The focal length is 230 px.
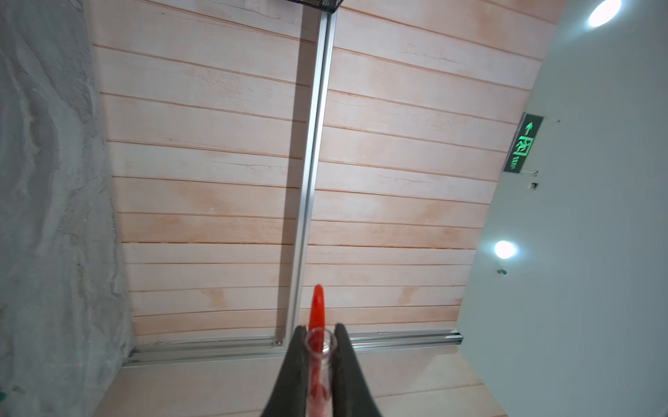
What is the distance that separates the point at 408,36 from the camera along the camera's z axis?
1.648 feet

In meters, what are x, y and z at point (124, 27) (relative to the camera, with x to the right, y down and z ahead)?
(-0.326, -0.283, 0.394)

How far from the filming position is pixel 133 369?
554mm

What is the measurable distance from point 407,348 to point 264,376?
0.451 m

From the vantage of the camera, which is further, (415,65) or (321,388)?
(415,65)

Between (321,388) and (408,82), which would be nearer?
(321,388)

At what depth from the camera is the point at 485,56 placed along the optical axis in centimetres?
55.2

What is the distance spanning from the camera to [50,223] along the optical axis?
0.309m

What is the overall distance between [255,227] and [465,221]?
60.1 cm

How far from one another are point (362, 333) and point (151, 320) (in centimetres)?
58.5

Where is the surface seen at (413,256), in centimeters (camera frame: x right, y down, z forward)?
(28.4, 14.3, 68.9)

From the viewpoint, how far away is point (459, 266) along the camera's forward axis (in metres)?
0.739

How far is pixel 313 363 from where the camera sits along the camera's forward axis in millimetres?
75

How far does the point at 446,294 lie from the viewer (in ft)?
2.508

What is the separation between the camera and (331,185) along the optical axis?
57.4 cm

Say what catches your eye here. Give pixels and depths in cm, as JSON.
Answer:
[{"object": "red cap", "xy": [317, 303], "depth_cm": 8.8}, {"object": "back wall", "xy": [216, 181], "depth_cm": 51.1}]

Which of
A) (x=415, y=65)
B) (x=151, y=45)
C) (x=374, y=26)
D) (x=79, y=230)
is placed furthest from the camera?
(x=415, y=65)

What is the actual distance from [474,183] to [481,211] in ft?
0.298
